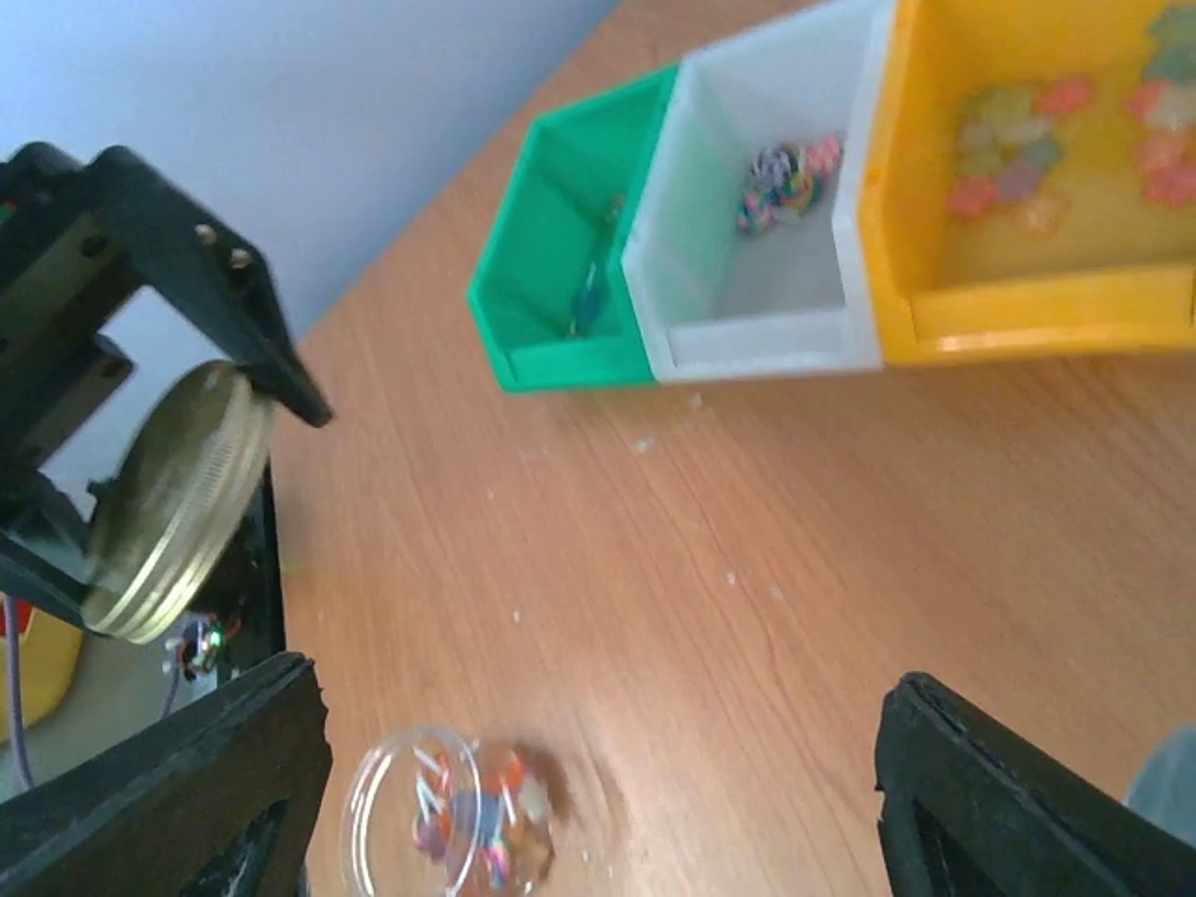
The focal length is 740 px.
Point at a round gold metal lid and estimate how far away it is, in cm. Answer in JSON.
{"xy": [163, 524], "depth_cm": 18.3}
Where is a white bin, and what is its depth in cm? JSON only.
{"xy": [798, 284], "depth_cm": 39.6}
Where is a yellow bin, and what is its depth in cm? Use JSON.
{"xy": [931, 313], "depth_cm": 29.4}
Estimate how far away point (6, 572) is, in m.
0.20
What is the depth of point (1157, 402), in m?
0.27
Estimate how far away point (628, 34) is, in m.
0.62
